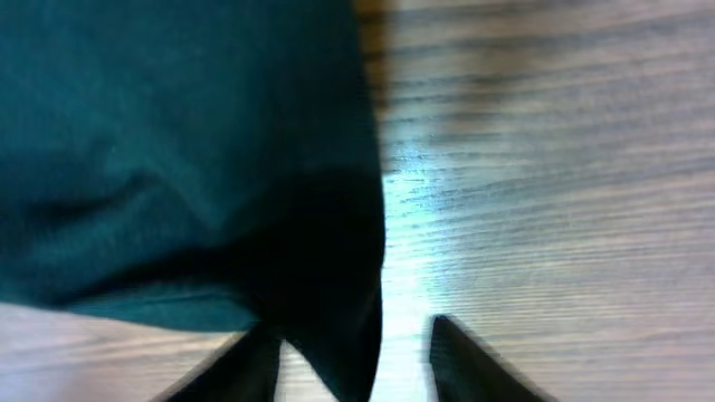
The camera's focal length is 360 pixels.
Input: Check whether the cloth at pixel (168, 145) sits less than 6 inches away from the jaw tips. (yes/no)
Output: yes
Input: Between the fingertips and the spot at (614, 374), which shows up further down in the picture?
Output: the spot at (614, 374)
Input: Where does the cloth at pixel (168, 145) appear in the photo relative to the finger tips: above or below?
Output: above
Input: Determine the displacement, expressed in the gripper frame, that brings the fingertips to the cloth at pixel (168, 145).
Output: left 2.4 inches; up 1.5 inches; forward 1.6 inches
